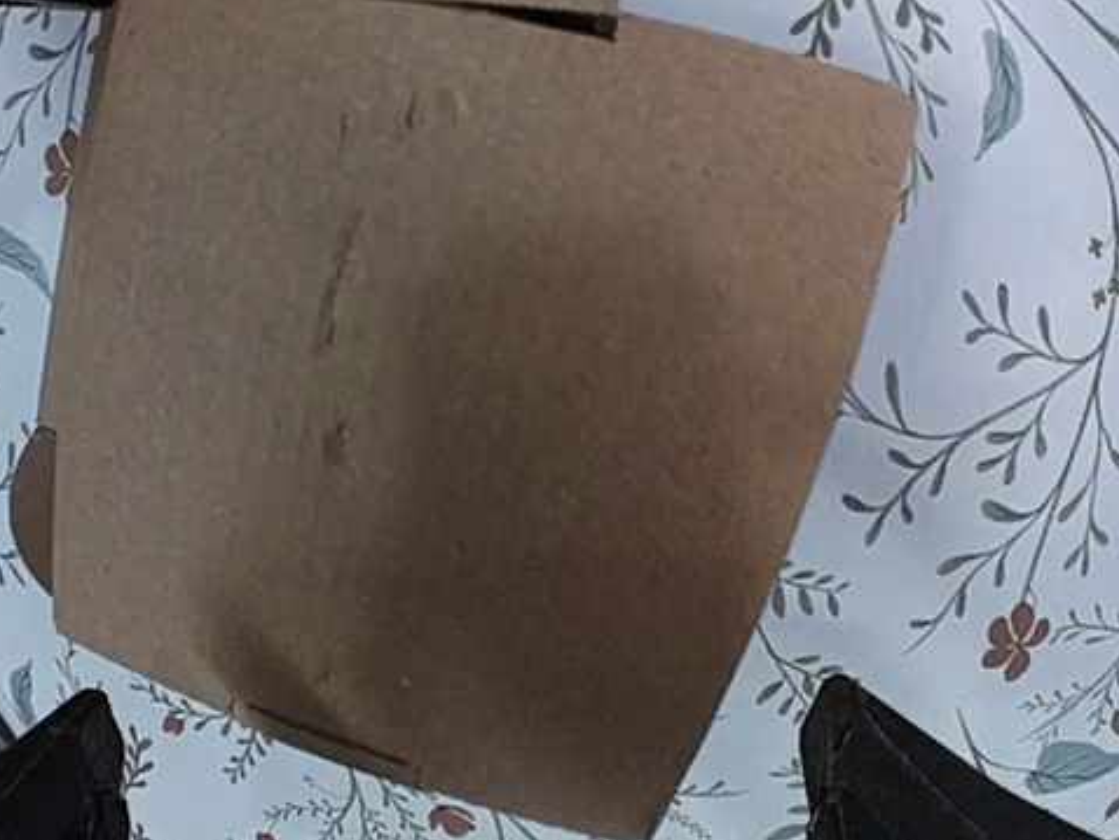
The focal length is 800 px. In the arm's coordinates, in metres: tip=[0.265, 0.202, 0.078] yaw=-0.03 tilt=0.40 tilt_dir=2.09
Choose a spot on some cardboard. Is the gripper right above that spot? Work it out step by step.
Cardboard: pixel (467, 277)
Going straight down, the gripper lands at: (475, 707)
Error right in the image ~ 0.000 m
Error up in the image ~ 0.058 m
Image right, in the arm's axes = (cos(yaw), sin(yaw)) = (cos(-0.03), sin(-0.03)) = (1.000, -0.030)
Image up, in the arm's axes = (-sin(yaw), cos(yaw)) = (0.030, 1.000)
Move = error right * image right + error up * image up = 0.000 * (1.000, -0.030) + 0.058 * (0.030, 1.000) = (0.002, 0.058) m
New position = tip + move = (0.265, 0.202) + (0.002, 0.058) = (0.267, 0.260) m
Length of the move = sqrt(0.002**2 + 0.058**2) = 0.058 m
Lined up (within 0.02 m)? 0.058 >= 0.02, so no
